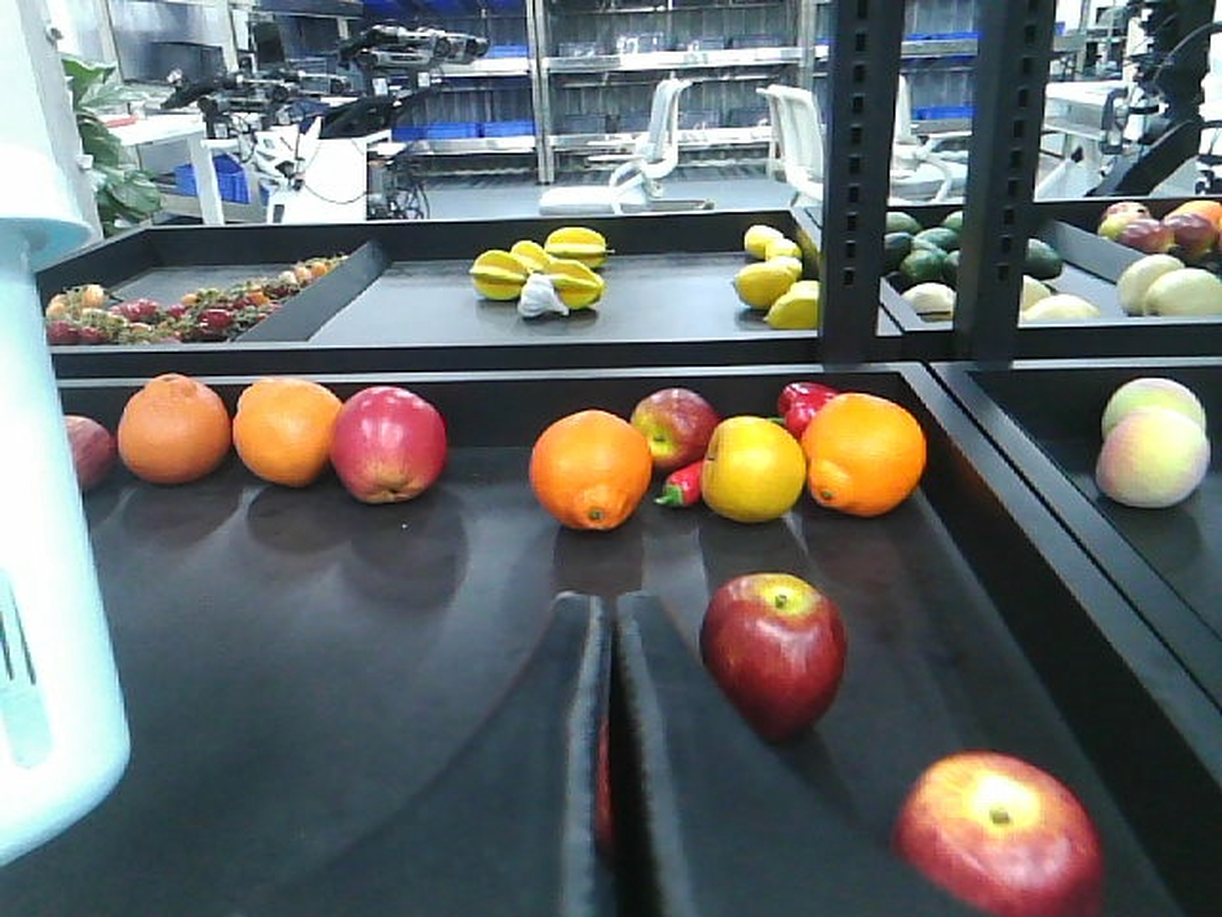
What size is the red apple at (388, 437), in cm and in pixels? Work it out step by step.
Real span ≈ 9.7 cm
Endpoints: (388, 386), (388, 501)
Span in pixels = 501 − 386 = 115 px
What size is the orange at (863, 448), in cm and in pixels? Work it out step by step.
Real span ≈ 9.5 cm
Endpoints: (863, 394), (863, 514)
Span in pixels = 514 − 394 = 120 px
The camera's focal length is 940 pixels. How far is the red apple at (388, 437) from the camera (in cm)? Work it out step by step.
Depth = focal length × real span / span in pixels = 940 × 9.7 / 115 = 79.3 cm
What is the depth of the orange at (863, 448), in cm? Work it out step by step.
Depth = focal length × real span / span in pixels = 940 × 9.5 / 120 = 74.4 cm
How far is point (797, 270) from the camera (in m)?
1.20
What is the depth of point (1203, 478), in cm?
74.9
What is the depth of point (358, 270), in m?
1.54
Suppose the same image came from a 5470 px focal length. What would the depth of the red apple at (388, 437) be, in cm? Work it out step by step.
Depth = focal length × real span / span in pixels = 5470 × 9.7 / 115 = 461.4 cm
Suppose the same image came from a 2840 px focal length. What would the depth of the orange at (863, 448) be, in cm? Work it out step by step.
Depth = focal length × real span / span in pixels = 2840 × 9.5 / 120 = 224.8 cm
